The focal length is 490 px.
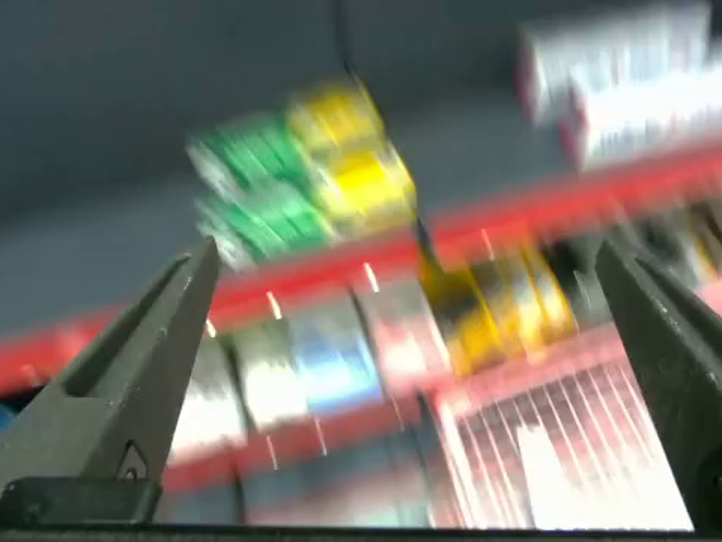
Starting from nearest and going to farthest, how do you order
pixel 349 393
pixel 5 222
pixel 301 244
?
pixel 301 244 → pixel 5 222 → pixel 349 393

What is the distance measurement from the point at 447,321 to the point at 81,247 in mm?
566

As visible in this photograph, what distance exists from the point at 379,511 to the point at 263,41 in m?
0.97

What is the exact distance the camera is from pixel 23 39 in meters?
0.54

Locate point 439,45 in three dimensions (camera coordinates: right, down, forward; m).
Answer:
(0.108, -0.308, 0.670)

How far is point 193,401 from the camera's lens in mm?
828

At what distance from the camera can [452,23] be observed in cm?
65.2

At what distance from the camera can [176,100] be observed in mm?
633

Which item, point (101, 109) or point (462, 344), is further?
point (462, 344)

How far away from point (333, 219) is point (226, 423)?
0.49m

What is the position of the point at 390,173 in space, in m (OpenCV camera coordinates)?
(0.028, -0.092, 0.465)

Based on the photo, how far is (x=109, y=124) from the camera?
24.96 inches

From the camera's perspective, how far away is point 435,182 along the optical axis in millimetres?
520

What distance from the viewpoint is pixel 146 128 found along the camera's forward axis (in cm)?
64.6

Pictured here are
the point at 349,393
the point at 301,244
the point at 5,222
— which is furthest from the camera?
the point at 349,393

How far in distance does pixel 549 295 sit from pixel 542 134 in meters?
0.36

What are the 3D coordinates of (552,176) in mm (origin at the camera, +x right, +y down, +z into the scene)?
(199, -98, 507)

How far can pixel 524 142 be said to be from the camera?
0.55 meters

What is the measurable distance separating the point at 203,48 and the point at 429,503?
3.256ft

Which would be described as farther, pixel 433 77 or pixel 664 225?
pixel 664 225

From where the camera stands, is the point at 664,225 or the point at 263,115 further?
the point at 664,225

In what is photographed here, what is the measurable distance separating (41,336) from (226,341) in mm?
430

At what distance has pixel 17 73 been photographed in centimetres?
56.4
